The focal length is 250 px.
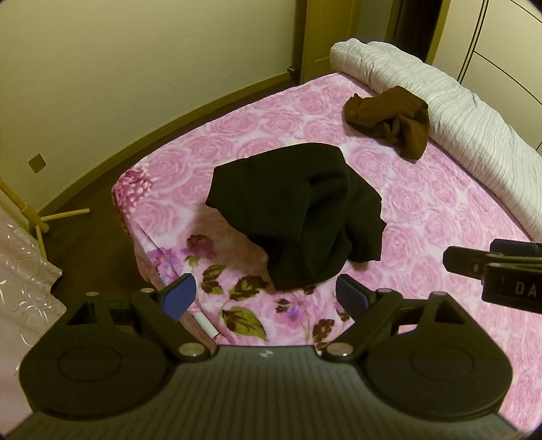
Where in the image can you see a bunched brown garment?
(390, 118)

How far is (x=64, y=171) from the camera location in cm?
97.6

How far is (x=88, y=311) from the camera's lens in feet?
0.247

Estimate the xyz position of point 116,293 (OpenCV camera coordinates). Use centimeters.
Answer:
(-64.9, 31.7, 89.9)

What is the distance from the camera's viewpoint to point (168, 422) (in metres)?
0.035

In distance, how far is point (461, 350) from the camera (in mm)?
48

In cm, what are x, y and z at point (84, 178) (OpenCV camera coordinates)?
(-102.5, -22.7, 111.3)

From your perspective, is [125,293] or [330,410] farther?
[125,293]

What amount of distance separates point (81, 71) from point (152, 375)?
1320 mm

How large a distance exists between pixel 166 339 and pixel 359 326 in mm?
61

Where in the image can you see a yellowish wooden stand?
(41, 221)

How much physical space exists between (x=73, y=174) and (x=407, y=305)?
4.883 ft

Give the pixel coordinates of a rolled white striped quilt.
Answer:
(440, 102)

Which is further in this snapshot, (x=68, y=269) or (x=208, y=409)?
(x=68, y=269)

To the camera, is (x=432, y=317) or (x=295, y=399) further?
(x=432, y=317)

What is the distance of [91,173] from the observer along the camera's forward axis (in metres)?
1.138

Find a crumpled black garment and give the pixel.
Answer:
[298,213]

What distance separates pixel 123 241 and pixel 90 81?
0.804 metres

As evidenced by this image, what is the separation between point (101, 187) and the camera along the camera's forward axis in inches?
46.65

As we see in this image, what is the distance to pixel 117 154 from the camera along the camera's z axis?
1210 millimetres

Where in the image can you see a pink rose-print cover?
(423, 210)

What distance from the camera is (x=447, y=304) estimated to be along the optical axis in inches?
3.00

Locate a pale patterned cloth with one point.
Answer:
(24, 288)
